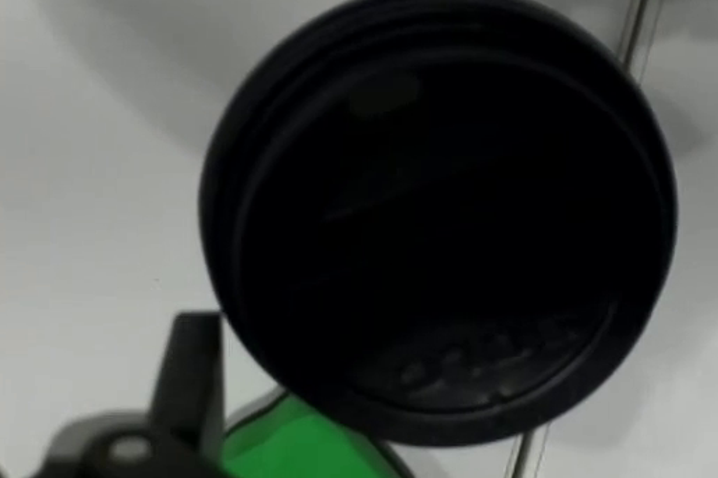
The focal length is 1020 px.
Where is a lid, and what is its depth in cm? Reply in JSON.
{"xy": [439, 213], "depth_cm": 16.0}
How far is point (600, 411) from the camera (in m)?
0.298
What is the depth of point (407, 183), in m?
0.158
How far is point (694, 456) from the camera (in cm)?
30.5
